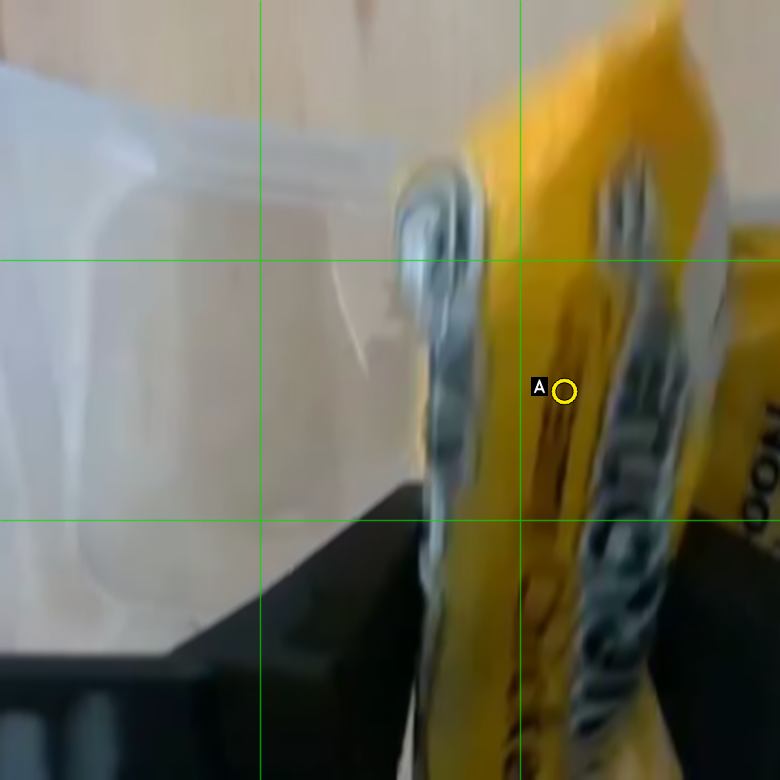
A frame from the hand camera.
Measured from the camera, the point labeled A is 6.6 cm away.
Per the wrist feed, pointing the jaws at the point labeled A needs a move up.
